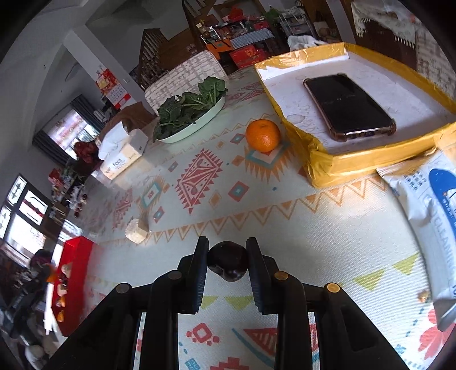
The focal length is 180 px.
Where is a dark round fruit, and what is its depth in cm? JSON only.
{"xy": [228, 260], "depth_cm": 10.5}
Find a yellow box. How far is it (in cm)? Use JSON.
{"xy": [336, 162], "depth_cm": 9.0}
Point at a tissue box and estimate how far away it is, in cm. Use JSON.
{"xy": [122, 153], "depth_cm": 37.8}
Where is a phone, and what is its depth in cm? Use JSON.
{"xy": [349, 106], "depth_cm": 13.9}
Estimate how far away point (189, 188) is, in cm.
21.5
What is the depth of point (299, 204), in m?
0.13
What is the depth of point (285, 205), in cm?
13.8
